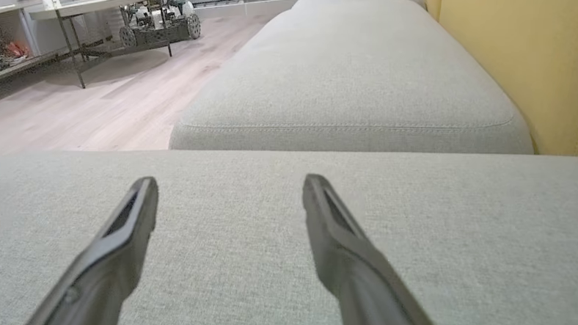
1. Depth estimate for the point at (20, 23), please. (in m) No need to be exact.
2.08m
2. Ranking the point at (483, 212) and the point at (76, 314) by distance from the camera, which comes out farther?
the point at (483, 212)
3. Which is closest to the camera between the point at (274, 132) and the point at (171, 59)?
the point at (274, 132)
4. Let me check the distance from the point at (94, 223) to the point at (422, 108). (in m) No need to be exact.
0.47m
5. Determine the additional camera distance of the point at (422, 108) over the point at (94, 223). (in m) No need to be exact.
0.27m
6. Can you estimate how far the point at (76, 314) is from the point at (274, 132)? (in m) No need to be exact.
0.52m
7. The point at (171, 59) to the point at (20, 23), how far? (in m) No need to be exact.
1.02m
